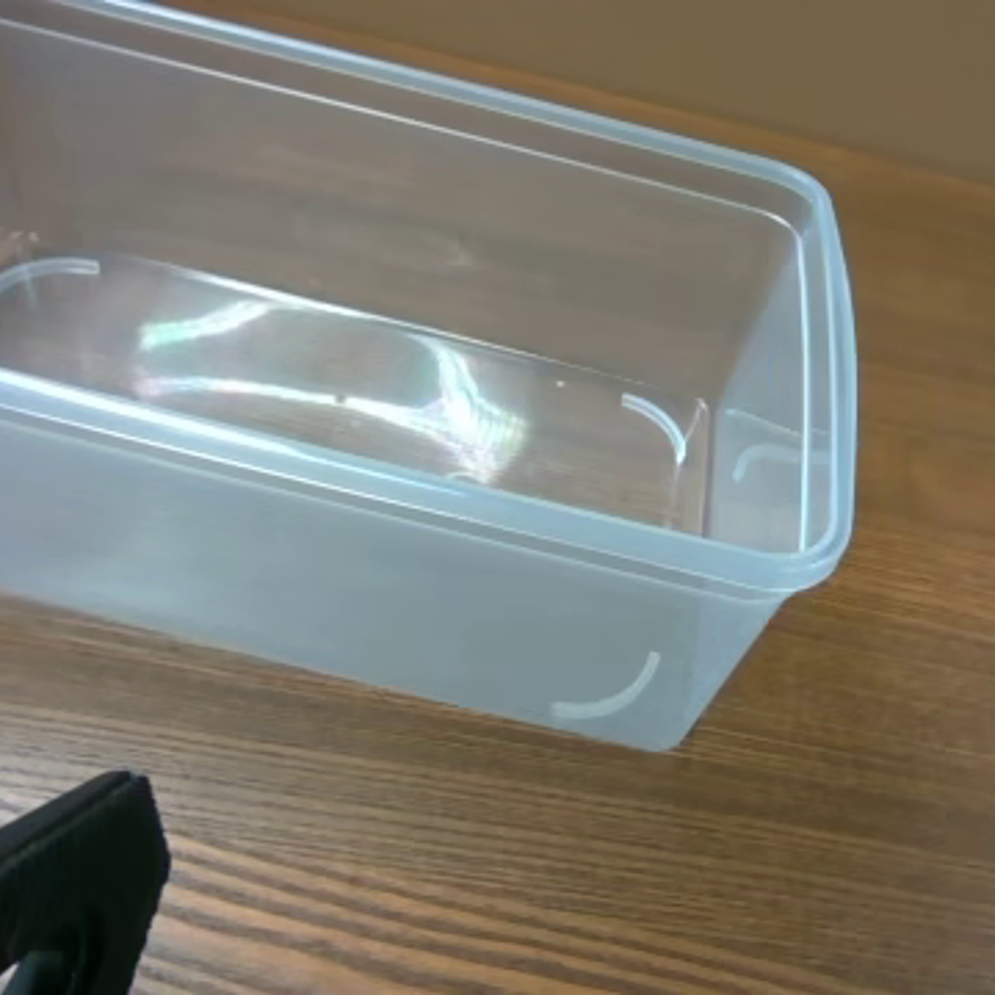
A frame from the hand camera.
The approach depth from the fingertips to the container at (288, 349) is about 25.9 cm.
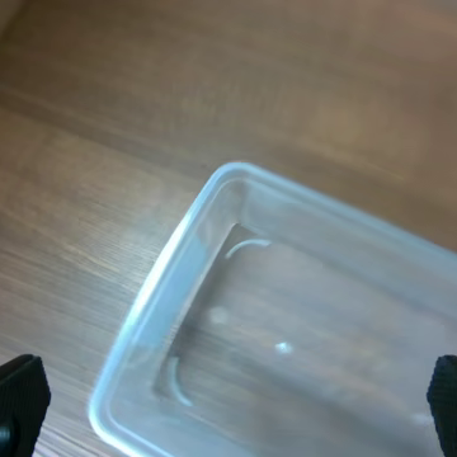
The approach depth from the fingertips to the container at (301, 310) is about 20.9 cm.
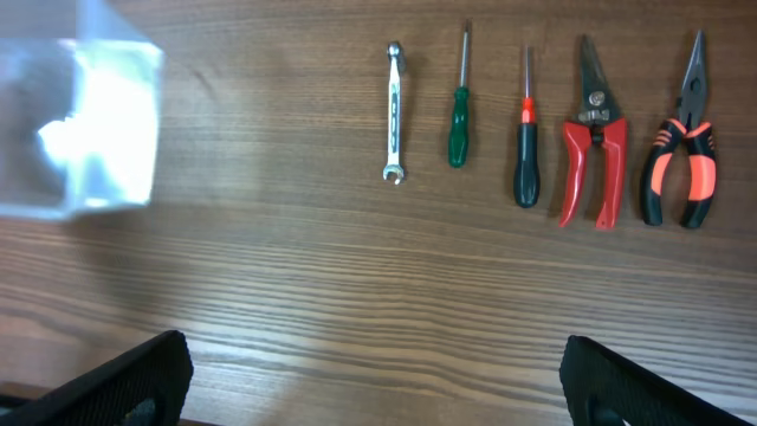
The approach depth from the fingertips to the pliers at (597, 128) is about 26.8 cm.
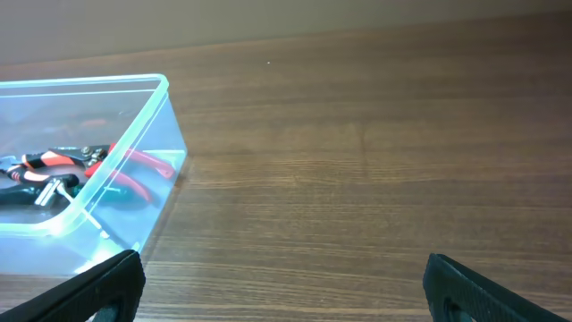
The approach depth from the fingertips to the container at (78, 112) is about 27.4 cm.
